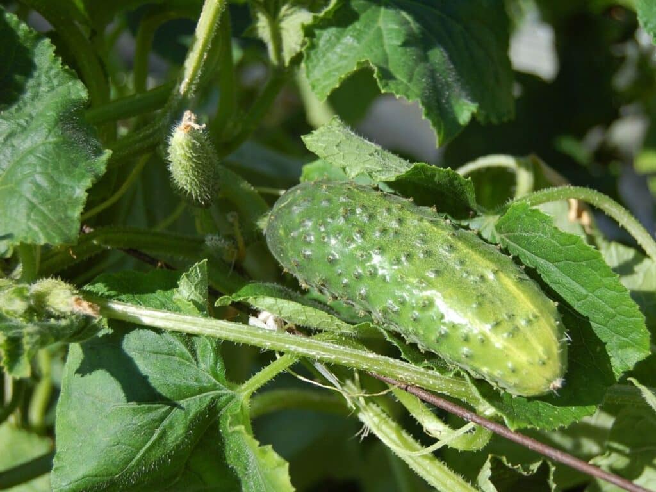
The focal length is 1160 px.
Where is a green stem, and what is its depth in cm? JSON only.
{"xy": [289, 344], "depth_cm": 37.2}
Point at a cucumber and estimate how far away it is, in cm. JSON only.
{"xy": [422, 280], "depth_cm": 36.3}
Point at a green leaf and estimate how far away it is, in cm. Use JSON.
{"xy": [578, 281], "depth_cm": 37.9}
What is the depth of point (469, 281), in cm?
35.9
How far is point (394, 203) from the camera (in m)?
0.386
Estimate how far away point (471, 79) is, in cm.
45.9
